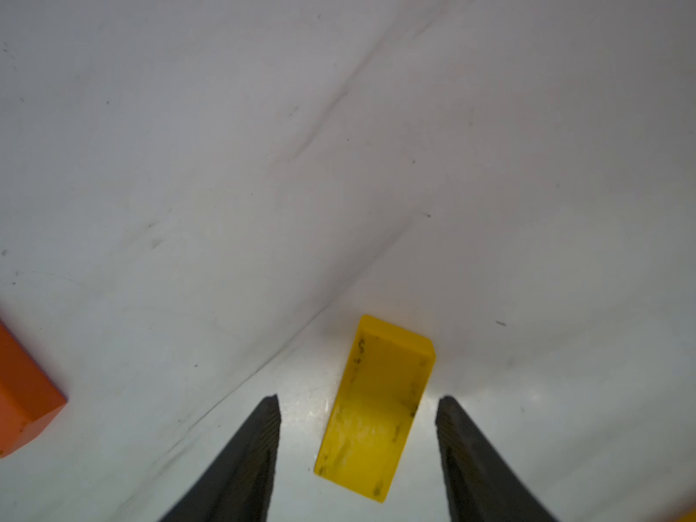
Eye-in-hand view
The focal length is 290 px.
Q1. Figure out whether the spot at pixel x=62, y=192 or the spot at pixel x=604, y=358 is nearer the camera.
A1. the spot at pixel x=604, y=358

Q2. What's the range from the camera to the spot at pixel x=278, y=386? Roughly is fine.
A2. 13 cm

Q3. How far does the spot at pixel x=416, y=185 lie from the point of view of this shot? Roughly is fine.
A3. 11 cm

